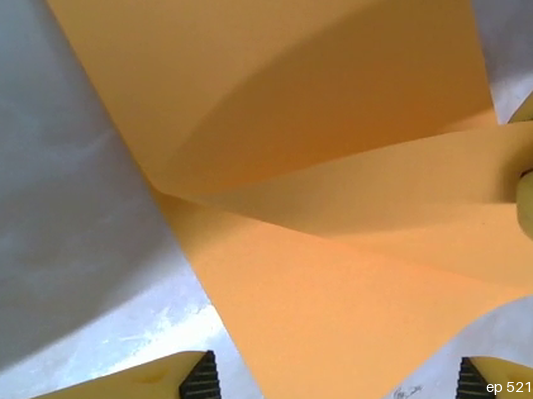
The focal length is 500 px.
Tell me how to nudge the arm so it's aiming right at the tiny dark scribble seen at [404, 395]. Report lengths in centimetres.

right by 2.2 cm, down by 5.9 cm

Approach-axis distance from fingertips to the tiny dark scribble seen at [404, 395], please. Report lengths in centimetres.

around 5.0 cm

